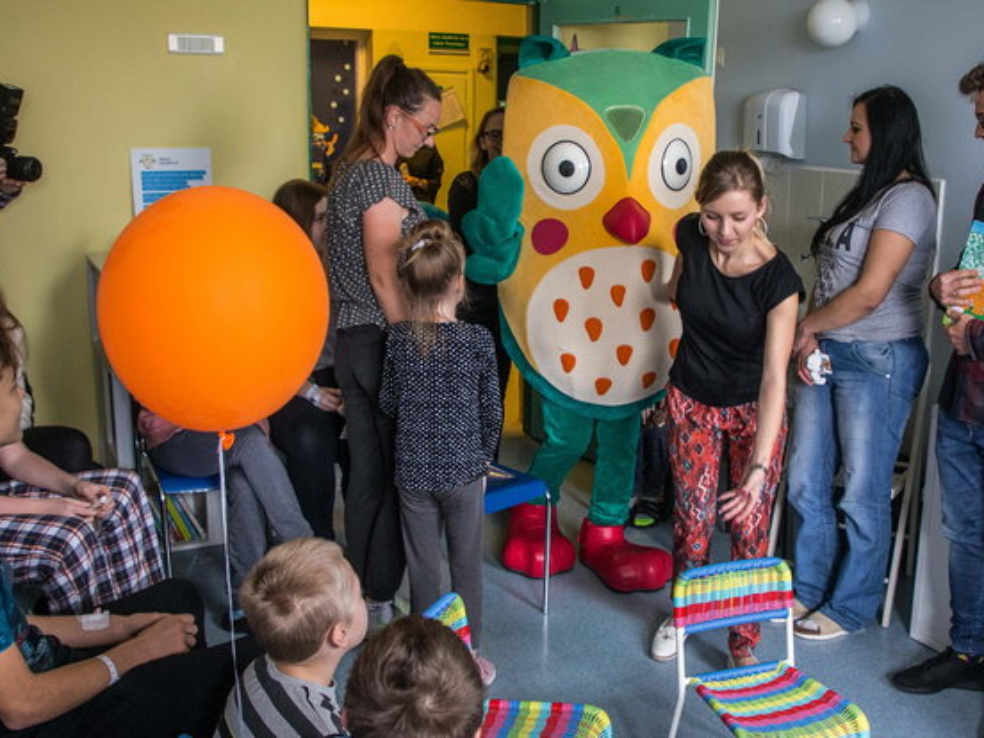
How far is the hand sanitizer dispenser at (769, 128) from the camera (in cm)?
385.5
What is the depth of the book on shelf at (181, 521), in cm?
349.6
